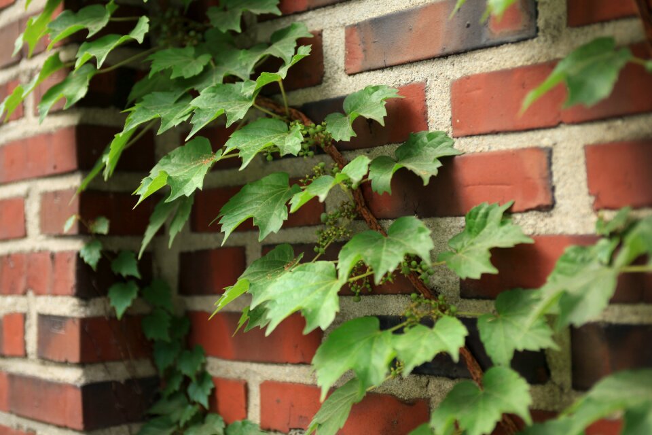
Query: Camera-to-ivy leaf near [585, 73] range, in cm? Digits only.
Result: 84.3
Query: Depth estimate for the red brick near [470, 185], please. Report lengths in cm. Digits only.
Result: 101.3
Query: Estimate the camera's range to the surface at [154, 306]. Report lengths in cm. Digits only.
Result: 131.0
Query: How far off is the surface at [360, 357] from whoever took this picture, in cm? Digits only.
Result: 94.0
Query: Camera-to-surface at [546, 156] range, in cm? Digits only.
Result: 96.3
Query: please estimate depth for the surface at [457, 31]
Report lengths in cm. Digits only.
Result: 102.0
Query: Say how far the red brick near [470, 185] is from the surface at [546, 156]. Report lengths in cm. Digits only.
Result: 8.7
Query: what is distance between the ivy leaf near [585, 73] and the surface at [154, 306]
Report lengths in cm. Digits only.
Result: 68.7
